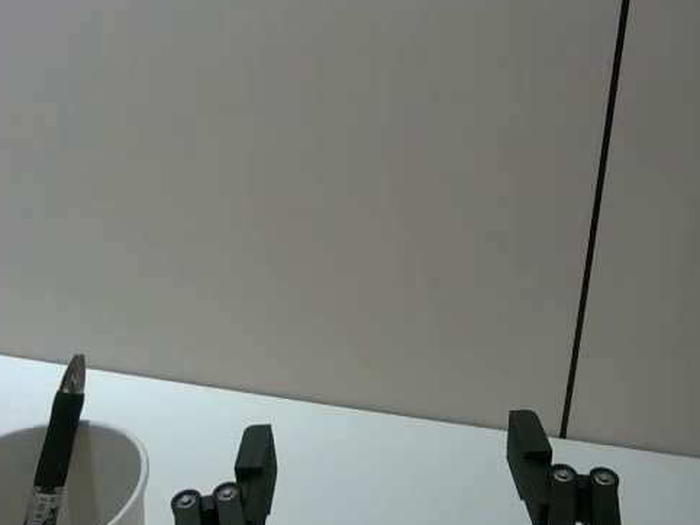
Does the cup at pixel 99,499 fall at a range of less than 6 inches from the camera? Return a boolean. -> false
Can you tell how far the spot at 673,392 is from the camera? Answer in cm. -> 38.2 centimetres
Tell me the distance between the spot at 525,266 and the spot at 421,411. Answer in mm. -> 146 millimetres
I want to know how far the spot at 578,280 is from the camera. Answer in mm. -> 374 millimetres
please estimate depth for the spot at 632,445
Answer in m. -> 0.404 metres
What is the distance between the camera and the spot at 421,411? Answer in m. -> 0.447 metres
